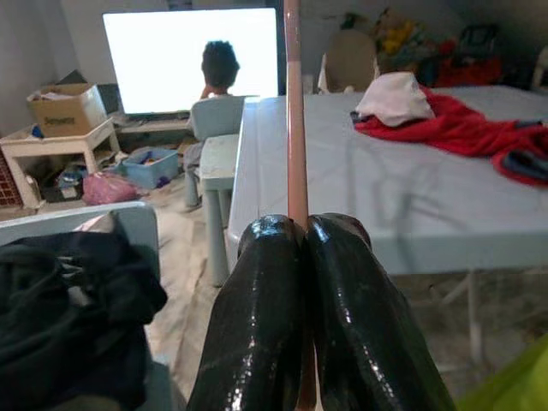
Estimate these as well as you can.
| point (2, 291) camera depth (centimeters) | 40.9 |
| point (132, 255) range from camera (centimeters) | 58.3 |
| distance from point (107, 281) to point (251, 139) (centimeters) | 31.9 |
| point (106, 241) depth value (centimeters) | 55.6 |
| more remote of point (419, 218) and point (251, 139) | point (251, 139) |
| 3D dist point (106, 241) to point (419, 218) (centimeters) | 47.1 |
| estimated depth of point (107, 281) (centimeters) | 48.1 |
